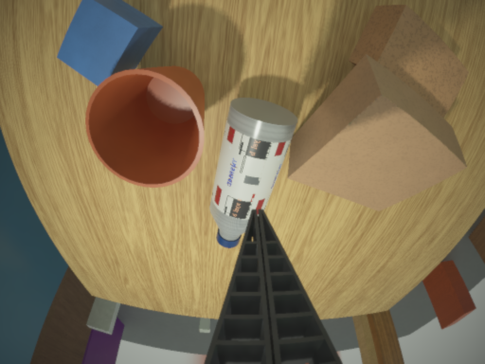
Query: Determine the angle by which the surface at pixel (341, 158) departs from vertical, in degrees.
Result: 63 degrees
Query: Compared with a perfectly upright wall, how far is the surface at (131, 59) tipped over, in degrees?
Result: 0 degrees
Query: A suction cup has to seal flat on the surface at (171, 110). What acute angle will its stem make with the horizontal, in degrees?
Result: 90 degrees
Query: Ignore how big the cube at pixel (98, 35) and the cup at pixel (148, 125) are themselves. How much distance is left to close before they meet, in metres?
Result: 0.009 metres
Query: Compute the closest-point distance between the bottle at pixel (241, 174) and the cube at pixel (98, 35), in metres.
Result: 0.091 metres
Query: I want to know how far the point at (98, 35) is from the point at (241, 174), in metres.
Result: 0.161 metres
